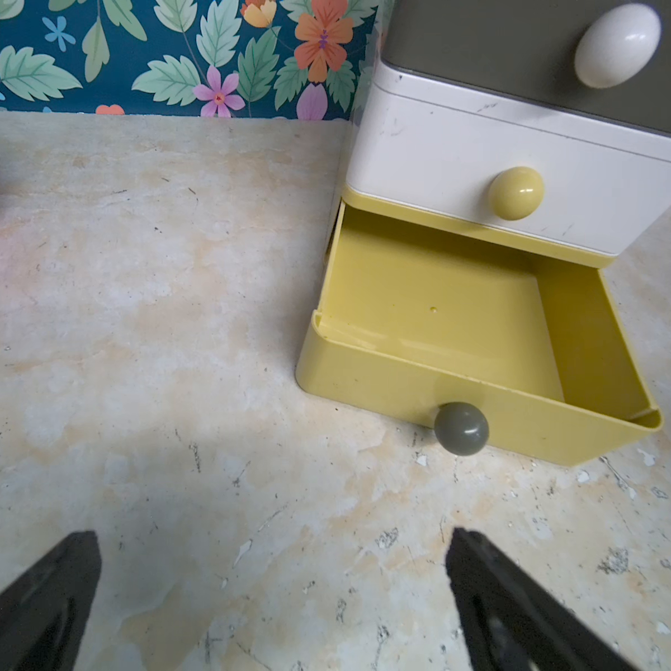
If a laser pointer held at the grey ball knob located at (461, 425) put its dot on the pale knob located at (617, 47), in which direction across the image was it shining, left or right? right
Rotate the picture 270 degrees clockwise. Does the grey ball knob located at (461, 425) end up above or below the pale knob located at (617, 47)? below
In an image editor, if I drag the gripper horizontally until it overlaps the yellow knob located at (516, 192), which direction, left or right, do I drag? right
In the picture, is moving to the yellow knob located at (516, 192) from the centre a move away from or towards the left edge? away from
